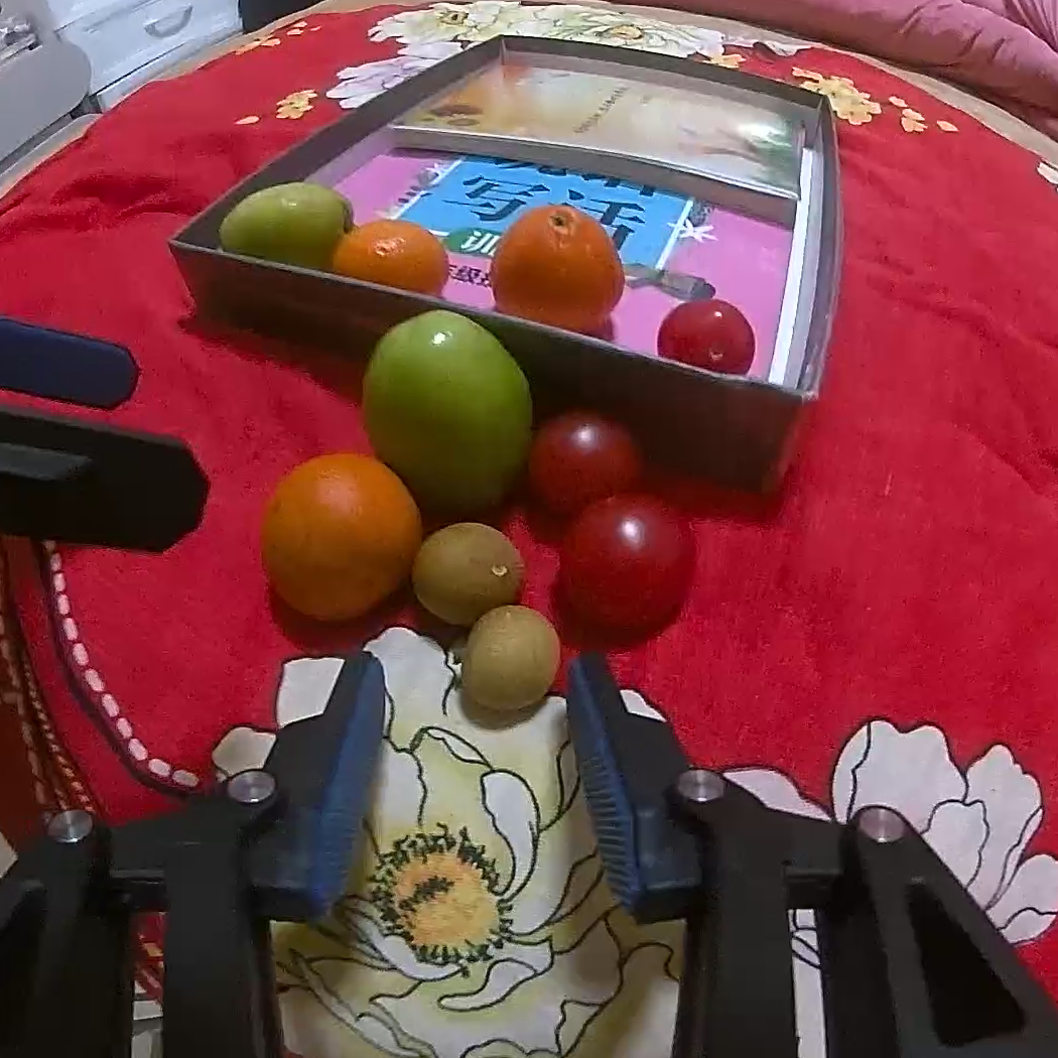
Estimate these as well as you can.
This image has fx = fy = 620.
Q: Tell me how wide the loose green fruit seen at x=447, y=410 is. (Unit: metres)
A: 0.050 m
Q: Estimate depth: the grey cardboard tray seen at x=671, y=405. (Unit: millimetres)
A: 150 mm
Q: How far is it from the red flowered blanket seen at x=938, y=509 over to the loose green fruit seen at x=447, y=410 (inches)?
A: 5.6 in
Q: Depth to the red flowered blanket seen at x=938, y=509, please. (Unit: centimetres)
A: 14.3 cm
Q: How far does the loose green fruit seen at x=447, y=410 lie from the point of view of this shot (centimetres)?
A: 14.6 cm
